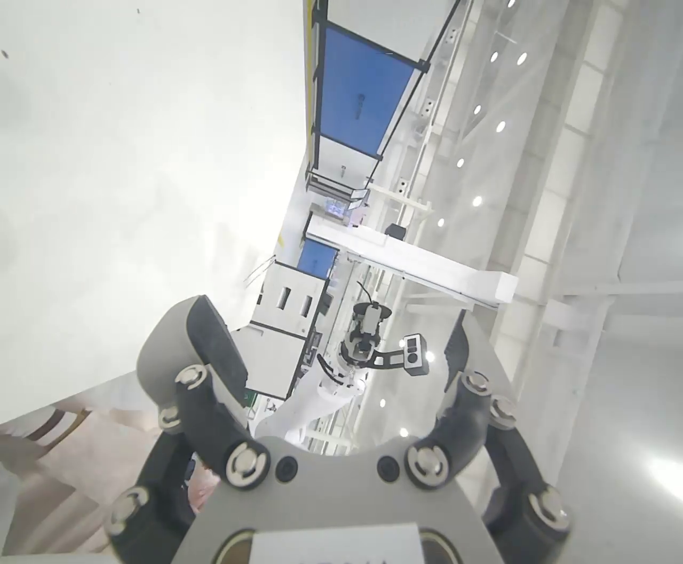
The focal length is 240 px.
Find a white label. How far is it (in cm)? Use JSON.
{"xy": [387, 543], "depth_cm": 4.8}
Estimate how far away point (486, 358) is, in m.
0.091
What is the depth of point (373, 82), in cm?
178.9
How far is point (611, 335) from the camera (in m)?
2.416
